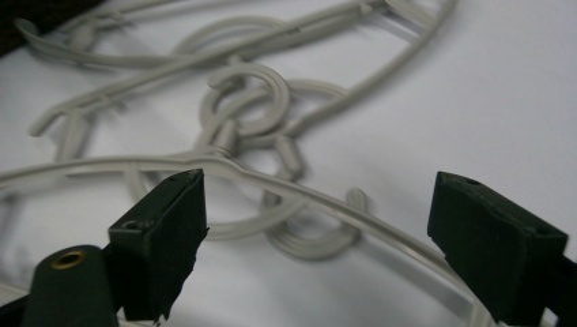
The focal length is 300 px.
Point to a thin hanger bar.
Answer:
(320, 195)

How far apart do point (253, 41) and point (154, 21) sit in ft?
0.427

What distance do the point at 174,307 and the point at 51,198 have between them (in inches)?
5.03

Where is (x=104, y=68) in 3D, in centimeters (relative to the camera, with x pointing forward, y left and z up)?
(27.5, 17.2, 8.8)

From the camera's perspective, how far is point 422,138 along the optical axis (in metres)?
0.205

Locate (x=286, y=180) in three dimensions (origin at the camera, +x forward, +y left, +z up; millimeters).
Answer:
(195, 1, -11)

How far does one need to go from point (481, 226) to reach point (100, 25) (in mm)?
374

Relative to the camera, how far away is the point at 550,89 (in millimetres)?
216

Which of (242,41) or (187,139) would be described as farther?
(242,41)

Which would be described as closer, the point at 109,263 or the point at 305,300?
the point at 109,263

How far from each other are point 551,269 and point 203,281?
0.157m

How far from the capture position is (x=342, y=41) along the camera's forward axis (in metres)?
0.263

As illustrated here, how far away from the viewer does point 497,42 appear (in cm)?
24.5

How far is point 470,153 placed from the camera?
0.196m

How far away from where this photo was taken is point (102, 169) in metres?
0.215

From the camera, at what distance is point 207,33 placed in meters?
0.278

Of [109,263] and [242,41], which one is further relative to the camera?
[242,41]

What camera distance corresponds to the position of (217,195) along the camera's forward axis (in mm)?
197
